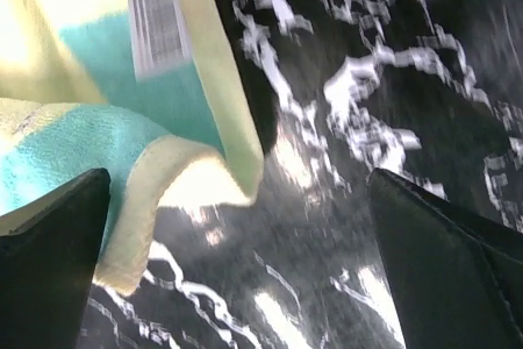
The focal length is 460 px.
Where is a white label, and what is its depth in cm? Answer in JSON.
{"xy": [162, 47], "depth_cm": 14.7}
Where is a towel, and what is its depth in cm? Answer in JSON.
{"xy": [48, 45], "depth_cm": 19.4}
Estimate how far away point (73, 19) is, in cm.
18.6
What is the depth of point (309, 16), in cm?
16.6
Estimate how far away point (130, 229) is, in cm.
13.9
